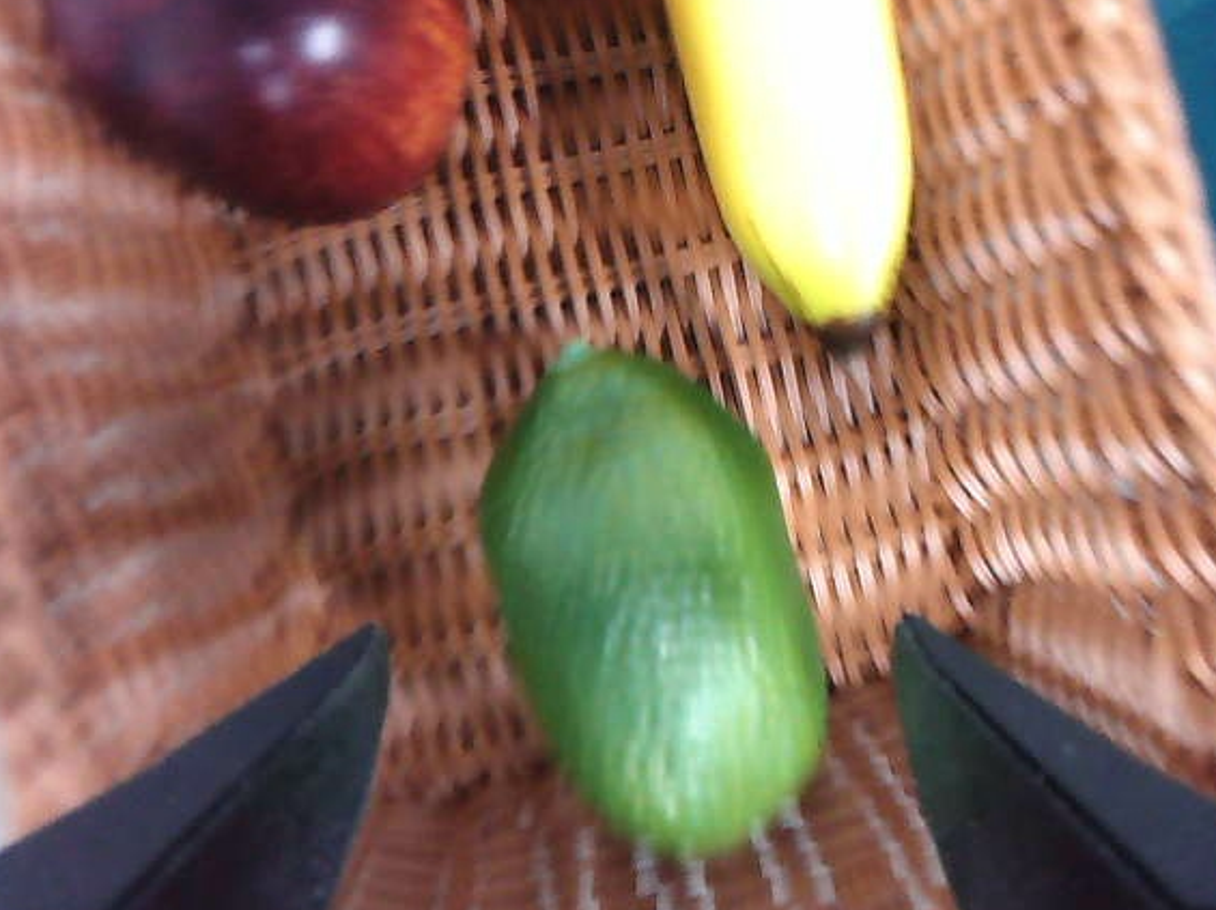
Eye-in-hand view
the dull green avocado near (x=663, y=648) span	0.09 metres
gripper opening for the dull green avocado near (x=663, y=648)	0.05 metres
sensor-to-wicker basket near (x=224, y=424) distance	0.19 metres
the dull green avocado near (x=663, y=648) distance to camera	0.15 metres
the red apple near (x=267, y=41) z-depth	0.15 metres
